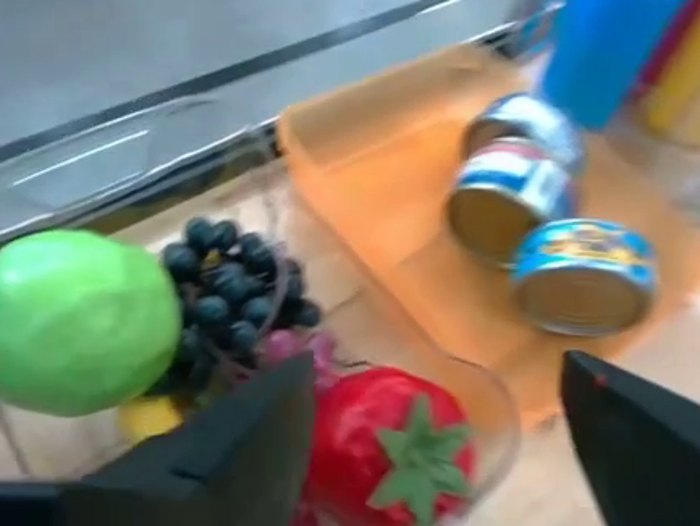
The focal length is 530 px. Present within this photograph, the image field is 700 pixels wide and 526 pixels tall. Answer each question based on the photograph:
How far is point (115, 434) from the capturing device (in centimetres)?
30.1

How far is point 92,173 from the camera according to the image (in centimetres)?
35.9

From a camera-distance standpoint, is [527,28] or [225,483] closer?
[225,483]

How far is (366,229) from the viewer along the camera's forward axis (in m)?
0.39

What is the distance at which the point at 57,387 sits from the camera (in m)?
0.21

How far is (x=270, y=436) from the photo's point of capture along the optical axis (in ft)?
0.25

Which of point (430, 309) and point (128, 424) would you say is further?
point (430, 309)

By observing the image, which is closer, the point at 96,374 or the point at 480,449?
the point at 96,374

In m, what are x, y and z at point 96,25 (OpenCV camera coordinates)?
(-0.158, -0.148, 0.344)

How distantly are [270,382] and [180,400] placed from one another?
20.9 cm

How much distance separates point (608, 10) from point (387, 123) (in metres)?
0.18

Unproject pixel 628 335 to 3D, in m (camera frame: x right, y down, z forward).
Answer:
(0.191, 0.050, 0.343)

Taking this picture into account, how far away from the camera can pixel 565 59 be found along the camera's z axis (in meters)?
0.41

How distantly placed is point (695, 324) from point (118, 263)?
1.217ft

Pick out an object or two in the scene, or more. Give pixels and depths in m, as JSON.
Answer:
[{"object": "red strawberry", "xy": [383, 444], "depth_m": 0.187}, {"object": "green apple", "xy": [80, 319], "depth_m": 0.208}]

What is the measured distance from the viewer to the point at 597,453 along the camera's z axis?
0.289 feet

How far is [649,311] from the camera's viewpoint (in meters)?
0.29

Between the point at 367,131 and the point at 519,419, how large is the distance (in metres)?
0.25
